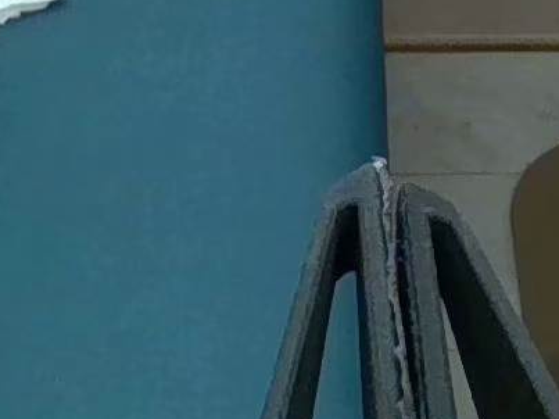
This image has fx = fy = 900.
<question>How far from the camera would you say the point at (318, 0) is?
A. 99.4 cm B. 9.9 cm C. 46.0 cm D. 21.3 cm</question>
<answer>A. 99.4 cm</answer>
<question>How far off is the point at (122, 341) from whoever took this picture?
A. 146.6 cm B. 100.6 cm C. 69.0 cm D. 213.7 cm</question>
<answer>C. 69.0 cm</answer>
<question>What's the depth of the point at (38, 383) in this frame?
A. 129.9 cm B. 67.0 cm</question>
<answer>B. 67.0 cm</answer>
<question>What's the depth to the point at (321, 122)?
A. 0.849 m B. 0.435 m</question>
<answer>A. 0.849 m</answer>
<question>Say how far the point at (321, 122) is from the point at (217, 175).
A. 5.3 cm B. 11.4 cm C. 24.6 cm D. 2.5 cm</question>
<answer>B. 11.4 cm</answer>
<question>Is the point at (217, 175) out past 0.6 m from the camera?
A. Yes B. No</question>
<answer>A. Yes</answer>
